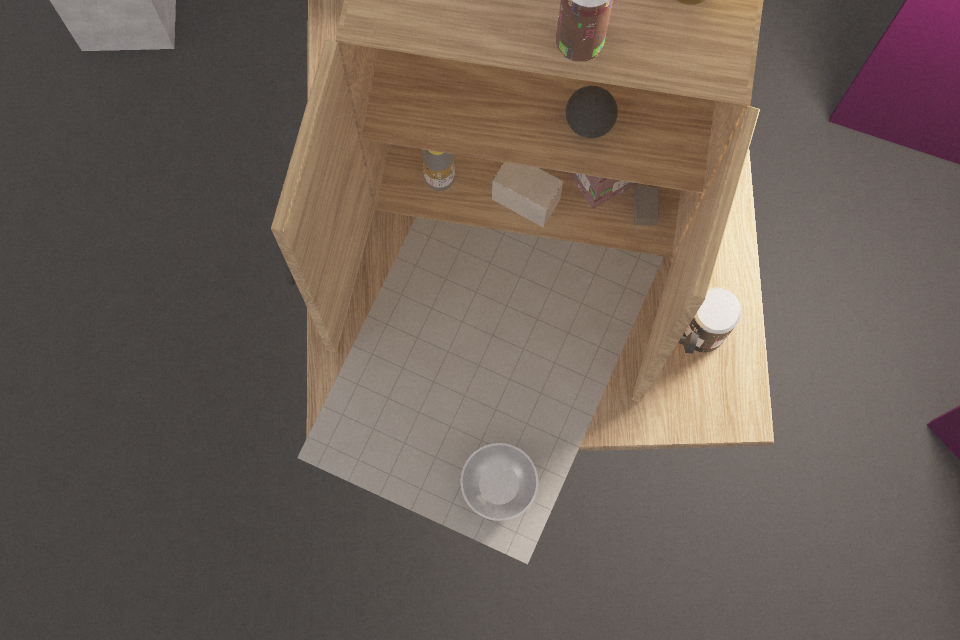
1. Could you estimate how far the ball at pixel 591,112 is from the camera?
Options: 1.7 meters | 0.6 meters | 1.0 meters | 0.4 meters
1.7 meters
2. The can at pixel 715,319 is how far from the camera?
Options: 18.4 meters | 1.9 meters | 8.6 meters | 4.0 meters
1.9 meters
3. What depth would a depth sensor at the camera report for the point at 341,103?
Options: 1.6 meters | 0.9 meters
1.6 meters
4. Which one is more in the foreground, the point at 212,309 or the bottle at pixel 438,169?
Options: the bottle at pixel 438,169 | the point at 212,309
the bottle at pixel 438,169
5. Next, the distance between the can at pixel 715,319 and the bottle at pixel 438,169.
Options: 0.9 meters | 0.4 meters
0.4 meters
